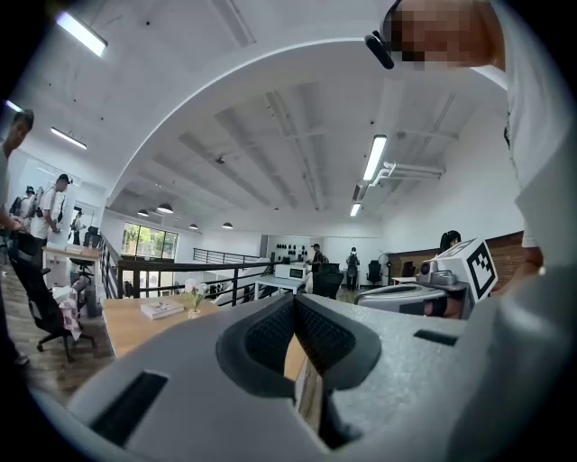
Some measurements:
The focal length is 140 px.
How far into the scene is the flowers, counting from the camera? In meters, please.

0.60

